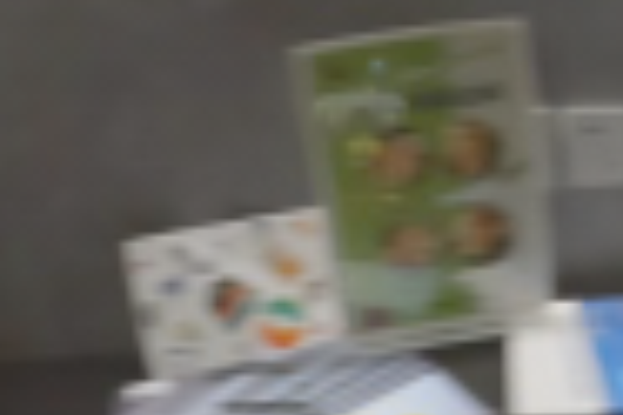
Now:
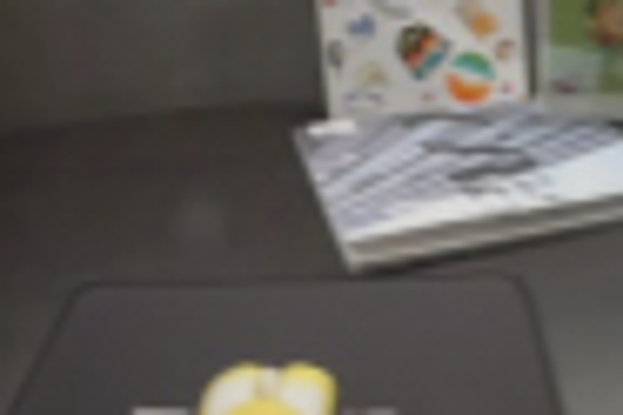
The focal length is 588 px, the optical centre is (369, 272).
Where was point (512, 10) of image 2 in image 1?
[320, 247]
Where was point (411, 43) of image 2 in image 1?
[221, 296]
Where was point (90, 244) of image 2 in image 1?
out of view
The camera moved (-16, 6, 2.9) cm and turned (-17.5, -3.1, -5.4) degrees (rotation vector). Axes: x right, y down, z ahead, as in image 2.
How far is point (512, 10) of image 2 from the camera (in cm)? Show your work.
Same point in image 1: (320, 247)
Lens distortion: too large to triangulate
Estimated depth ≈ 56.2 cm
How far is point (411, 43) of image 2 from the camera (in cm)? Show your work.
Same point in image 1: (221, 296)
Lens distortion: too large to triangulate
Estimated depth ≈ 56.2 cm
